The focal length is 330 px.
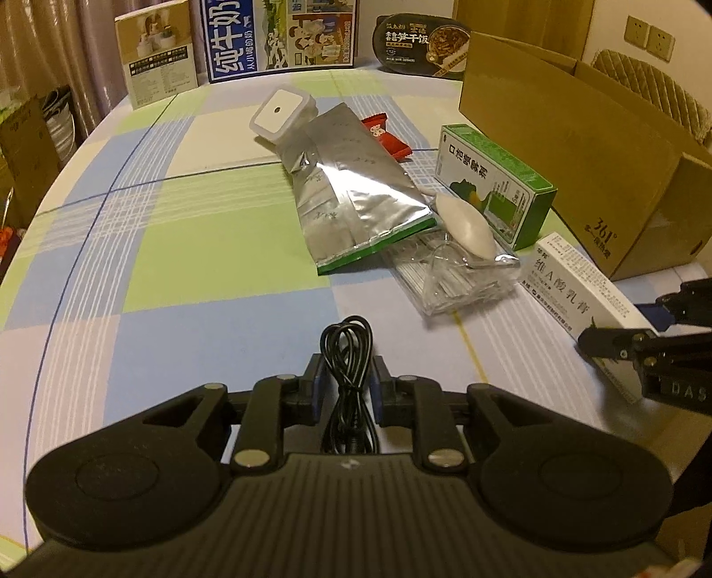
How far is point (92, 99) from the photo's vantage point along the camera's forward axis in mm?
989

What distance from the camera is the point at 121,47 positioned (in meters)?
0.344

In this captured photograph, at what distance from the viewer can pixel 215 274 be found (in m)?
0.214

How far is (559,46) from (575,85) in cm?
81.3

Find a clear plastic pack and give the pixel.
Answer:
(458, 276)

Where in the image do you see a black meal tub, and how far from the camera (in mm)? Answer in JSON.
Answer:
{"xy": [423, 40], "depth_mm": 491}

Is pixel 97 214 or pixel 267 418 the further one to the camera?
pixel 97 214

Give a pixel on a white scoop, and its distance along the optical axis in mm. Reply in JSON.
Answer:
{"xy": [465, 222], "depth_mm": 193}

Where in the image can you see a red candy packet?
(384, 135)

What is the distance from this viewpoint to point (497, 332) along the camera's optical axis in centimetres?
18.7

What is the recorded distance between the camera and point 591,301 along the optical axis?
0.162 metres

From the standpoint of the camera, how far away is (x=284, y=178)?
29.2 cm

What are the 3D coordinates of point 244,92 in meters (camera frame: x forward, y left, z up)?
(0.456, 0.170, 0.308)

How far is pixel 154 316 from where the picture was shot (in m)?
0.188

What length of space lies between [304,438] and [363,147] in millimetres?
197

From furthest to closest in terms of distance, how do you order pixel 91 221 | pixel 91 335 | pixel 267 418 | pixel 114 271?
pixel 91 221 → pixel 114 271 → pixel 91 335 → pixel 267 418

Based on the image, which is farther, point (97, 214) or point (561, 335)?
point (97, 214)

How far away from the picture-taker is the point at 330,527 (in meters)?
0.043

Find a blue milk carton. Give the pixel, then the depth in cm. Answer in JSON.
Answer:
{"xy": [278, 35], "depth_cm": 46.3}

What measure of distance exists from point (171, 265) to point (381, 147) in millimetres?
180

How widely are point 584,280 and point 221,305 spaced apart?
0.225m

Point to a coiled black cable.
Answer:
(348,351)

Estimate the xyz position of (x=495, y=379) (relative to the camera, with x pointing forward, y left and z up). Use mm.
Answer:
(167, -81, -54)
